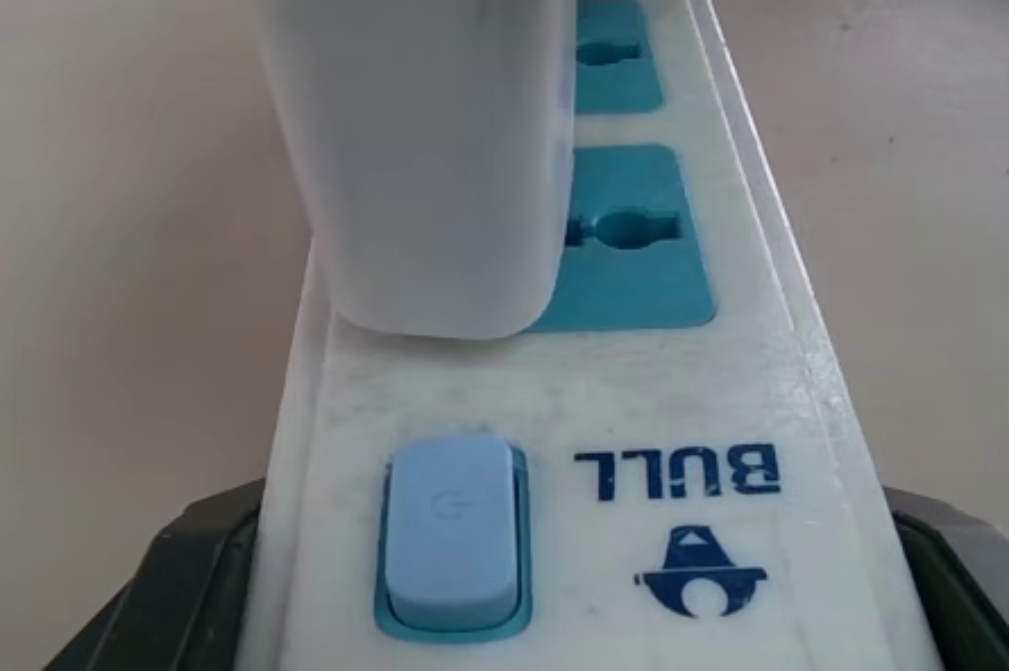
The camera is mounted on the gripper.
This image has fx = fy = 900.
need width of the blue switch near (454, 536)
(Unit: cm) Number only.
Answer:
1.1
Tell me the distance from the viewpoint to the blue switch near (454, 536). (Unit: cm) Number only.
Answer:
7.4
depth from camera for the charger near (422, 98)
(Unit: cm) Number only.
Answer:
6.7
